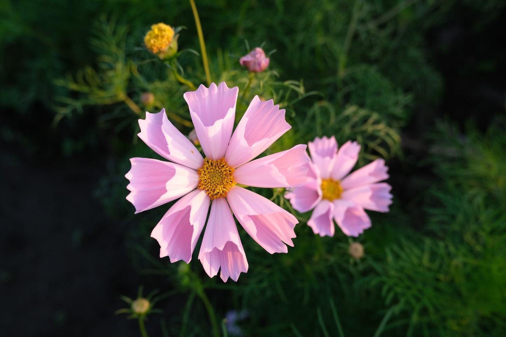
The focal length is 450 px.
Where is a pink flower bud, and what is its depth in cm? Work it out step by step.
Location: (255, 61)
Edge pixels: (239, 62), (268, 59)
Span in pixels = sqrt((268 - 239)^2 + (62 - 59)^2) = 29 px
Actual span ≈ 1.2 cm
Distance = focal length * actual span / span in pixels = 450 * 1.2 / 29 = 18.6 cm
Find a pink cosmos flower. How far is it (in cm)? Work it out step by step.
Location: (217, 180)
Edge pixels: (211, 276), (223, 82)
Span in pixels = sqrt((223 - 211)^2 + (276 - 82)^2) = 194 px
Actual span ≈ 7.2 cm
Distance = focal length * actual span / span in pixels = 450 * 7.2 / 194 = 16.7 cm
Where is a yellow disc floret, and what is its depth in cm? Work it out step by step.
Location: (216, 177)
Edge pixels: (211, 159), (220, 197)
Span in pixels = sqrt((220 - 211)^2 + (197 - 159)^2) = 39 px
Actual span ≈ 1.5 cm
Distance = focal length * actual span / span in pixels = 450 * 1.5 / 39 = 17.3 cm
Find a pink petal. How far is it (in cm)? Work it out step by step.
Location: (222, 244)
Edge pixels: (217, 198), (226, 281)
Span in pixels = sqrt((226 - 217)^2 + (281 - 198)^2) = 83 px
Actual span ≈ 3.1 cm
Distance = focal length * actual span / span in pixels = 450 * 3.1 / 83 = 16.8 cm
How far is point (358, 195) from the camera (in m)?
0.207
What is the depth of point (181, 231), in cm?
17.1
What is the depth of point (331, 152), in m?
0.207
